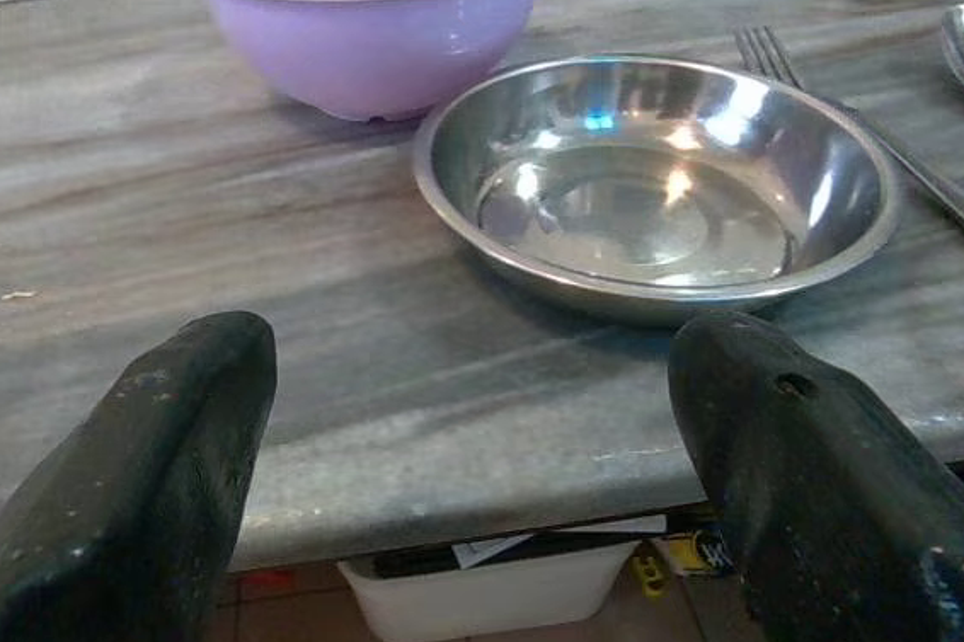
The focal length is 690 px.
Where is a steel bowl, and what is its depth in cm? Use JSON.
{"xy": [654, 184], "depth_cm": 24.0}
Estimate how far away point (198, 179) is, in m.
0.26
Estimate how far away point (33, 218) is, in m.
0.25
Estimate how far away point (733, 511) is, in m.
0.08
